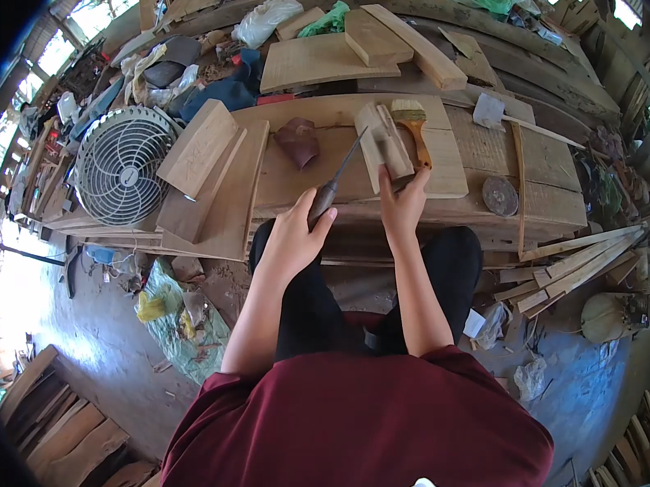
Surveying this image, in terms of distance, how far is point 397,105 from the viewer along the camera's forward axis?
0.473 m

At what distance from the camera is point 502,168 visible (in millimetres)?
471

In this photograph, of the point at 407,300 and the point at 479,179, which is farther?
the point at 479,179

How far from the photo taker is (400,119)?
1.520 ft

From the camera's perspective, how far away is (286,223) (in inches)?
13.00

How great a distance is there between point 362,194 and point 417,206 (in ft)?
0.368

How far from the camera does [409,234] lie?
37.6 cm

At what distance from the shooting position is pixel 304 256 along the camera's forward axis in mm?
330

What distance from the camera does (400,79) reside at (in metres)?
0.487

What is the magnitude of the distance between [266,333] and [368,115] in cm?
40.8

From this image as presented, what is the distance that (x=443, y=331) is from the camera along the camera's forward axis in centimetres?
36.1

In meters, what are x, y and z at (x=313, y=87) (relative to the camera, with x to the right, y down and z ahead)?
(-0.037, -0.407, 0.564)

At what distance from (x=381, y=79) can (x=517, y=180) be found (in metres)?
0.407

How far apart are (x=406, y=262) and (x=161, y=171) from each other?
0.437 metres

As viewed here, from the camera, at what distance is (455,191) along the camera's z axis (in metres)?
0.447

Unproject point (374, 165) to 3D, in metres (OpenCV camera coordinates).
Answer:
(0.086, -0.141, 0.428)

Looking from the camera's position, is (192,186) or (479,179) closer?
(192,186)

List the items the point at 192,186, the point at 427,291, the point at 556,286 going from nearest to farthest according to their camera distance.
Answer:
the point at 427,291, the point at 192,186, the point at 556,286

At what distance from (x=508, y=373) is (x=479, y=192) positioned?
1.029 m

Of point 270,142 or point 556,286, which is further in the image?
point 556,286

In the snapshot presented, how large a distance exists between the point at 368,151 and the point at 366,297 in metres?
0.727

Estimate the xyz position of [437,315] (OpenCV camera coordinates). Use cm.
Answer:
(18.0, 11.7, 36.5)

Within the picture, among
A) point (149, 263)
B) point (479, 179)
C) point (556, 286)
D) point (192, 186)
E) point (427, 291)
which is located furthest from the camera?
point (149, 263)
